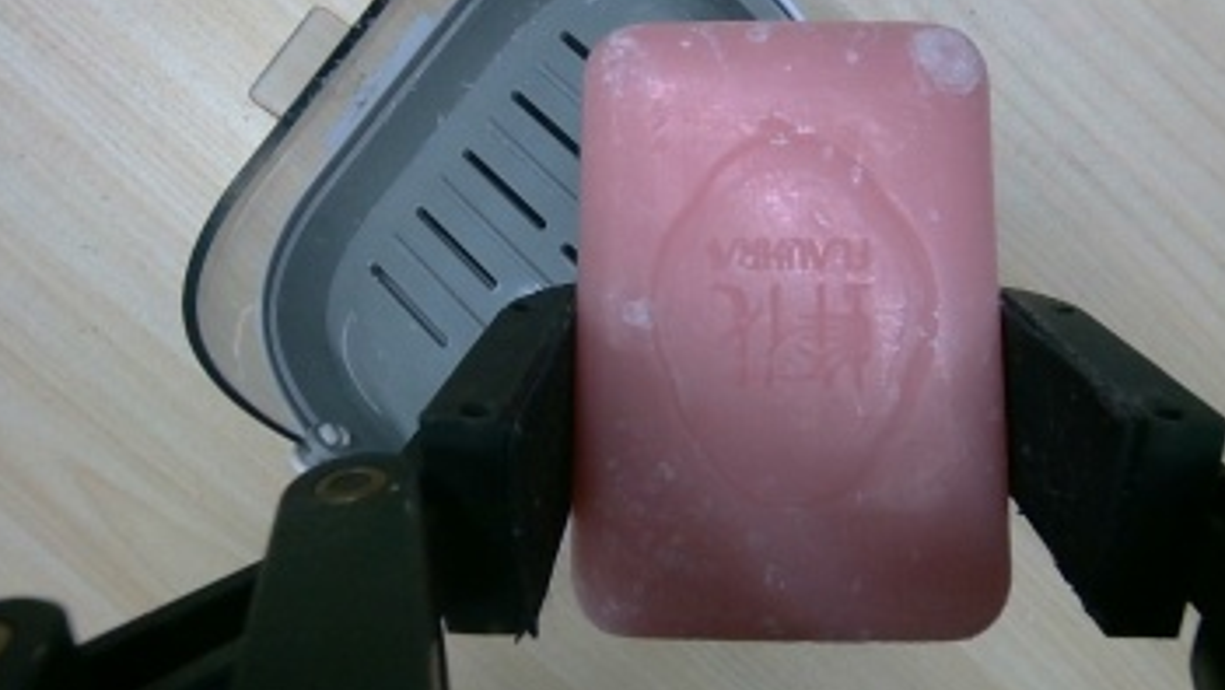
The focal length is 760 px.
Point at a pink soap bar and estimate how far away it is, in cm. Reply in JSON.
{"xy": [796, 513], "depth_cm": 8.7}
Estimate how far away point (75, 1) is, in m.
0.188
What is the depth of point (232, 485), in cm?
20.2
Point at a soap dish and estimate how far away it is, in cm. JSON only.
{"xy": [393, 218], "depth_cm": 16.7}
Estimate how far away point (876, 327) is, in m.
0.087
